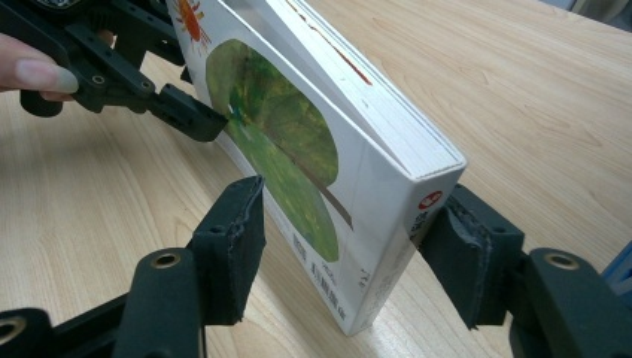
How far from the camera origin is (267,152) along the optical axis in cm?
16.6

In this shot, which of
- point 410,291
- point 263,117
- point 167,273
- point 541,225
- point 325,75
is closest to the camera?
point 167,273

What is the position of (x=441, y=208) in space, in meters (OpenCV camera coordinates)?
(0.033, 0.008, 0.084)

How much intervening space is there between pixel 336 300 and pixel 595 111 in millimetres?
272

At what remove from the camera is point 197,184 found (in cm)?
23.1

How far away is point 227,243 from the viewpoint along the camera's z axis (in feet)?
0.23

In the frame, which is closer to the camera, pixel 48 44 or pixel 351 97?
pixel 351 97

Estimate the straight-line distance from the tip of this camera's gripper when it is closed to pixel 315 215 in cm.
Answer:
2.1

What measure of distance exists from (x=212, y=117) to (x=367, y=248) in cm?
14.0

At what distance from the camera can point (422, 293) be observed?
17.9 cm

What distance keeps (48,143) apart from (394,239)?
301mm

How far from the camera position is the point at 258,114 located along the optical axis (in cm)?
15.1

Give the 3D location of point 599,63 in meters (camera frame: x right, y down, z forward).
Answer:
(0.271, -0.110, 0.305)

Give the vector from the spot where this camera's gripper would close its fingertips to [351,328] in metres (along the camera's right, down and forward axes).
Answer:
(0.009, 0.066, 0.044)

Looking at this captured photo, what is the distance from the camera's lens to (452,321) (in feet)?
0.56

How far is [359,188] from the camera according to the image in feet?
0.28

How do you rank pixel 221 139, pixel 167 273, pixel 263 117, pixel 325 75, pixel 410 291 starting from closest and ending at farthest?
pixel 167 273, pixel 325 75, pixel 263 117, pixel 410 291, pixel 221 139

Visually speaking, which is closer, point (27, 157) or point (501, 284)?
point (501, 284)

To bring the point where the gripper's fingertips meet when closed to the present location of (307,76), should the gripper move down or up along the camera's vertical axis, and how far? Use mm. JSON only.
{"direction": "up", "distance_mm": 36}

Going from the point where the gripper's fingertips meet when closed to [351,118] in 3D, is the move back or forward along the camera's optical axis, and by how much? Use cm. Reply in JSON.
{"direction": "back", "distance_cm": 3.1}

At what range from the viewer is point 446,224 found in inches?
3.23

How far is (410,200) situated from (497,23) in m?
0.38

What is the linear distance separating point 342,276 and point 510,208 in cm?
14.4

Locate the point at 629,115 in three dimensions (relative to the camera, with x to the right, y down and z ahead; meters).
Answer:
(0.255, -0.051, 0.261)

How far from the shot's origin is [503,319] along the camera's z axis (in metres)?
0.08

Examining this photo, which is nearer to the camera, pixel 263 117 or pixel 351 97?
pixel 351 97

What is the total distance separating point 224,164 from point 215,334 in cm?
11.8
